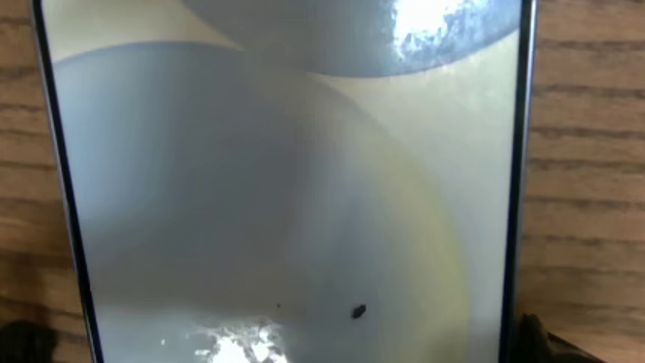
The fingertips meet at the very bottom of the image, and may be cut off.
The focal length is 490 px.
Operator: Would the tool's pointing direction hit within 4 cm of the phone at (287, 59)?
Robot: No.
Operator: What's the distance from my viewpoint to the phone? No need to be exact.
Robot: 7 cm.
